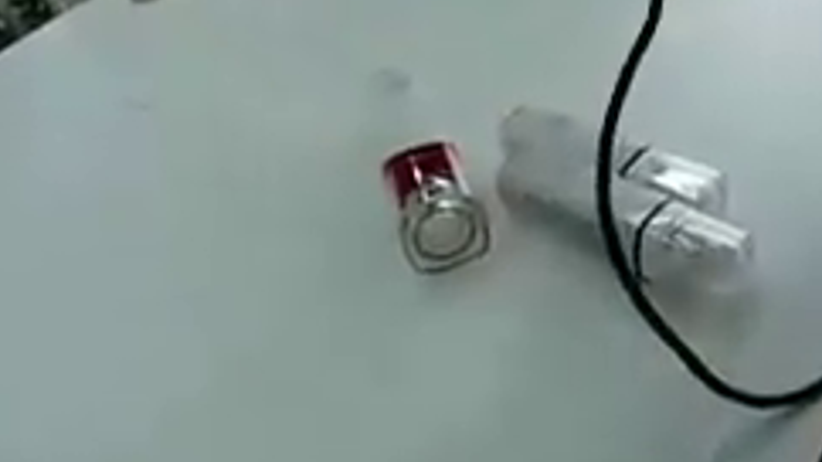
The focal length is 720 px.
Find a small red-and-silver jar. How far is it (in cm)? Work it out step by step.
Pixel: (422, 212)
Opposite edges: (422, 143), (453, 268)
Apparent span = √((453 − 422)² + (268 − 143)²) = 129 px
Physical span ≈ 6.1 cm
Distance from the camera = focal length × physical span / apparent span = 720 × 6.1 / 129 = 34.0 cm
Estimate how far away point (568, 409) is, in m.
0.243
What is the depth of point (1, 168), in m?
0.608
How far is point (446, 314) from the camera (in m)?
0.301
